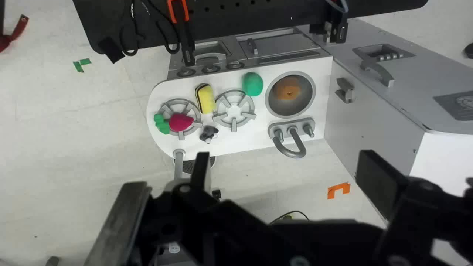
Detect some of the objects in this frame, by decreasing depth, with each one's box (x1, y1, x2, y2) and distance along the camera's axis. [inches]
- orange tape: [327, 183, 350, 200]; 78.9 in
- gray plush mouse: [199, 126, 219, 144]; 34.6 in
- orange toy food: [275, 76, 301, 100]; 33.3 in
- green toy ball: [243, 72, 263, 96]; 30.7 in
- white toy kitchen: [147, 20, 473, 195]; 24.3 in

